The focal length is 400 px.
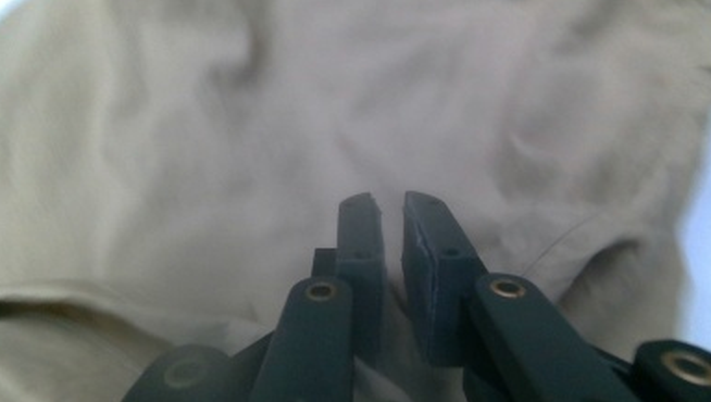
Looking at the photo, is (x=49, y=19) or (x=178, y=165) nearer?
(x=178, y=165)

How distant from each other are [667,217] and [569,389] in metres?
0.084

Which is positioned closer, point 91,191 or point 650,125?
point 650,125

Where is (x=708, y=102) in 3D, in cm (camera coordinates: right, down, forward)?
(11.2, -3.1, 12.8)

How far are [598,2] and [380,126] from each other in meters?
0.103

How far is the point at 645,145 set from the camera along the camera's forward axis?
12.0 cm

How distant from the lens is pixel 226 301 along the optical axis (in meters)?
0.123

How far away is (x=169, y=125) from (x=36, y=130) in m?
0.060

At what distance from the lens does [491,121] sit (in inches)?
5.27

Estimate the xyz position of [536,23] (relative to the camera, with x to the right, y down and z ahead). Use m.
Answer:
(0.069, -0.068, 0.154)

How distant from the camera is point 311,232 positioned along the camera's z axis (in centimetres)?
12.4

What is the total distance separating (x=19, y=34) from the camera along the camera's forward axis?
17.7cm

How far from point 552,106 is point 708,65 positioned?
0.056 meters

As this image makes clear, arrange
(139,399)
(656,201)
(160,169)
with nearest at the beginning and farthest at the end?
(139,399) → (656,201) → (160,169)

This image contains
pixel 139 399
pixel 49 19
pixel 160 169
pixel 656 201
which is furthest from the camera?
pixel 49 19

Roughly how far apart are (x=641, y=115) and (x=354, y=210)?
9.9 cm

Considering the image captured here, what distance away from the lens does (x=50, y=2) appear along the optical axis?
181mm

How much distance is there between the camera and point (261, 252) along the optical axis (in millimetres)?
125

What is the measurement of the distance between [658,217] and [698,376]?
6.4 centimetres

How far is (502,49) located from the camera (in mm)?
151

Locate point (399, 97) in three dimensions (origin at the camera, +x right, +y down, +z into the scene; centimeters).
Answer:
(1.6, -3.8, 14.7)

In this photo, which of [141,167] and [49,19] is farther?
[49,19]

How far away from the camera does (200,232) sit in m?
0.131
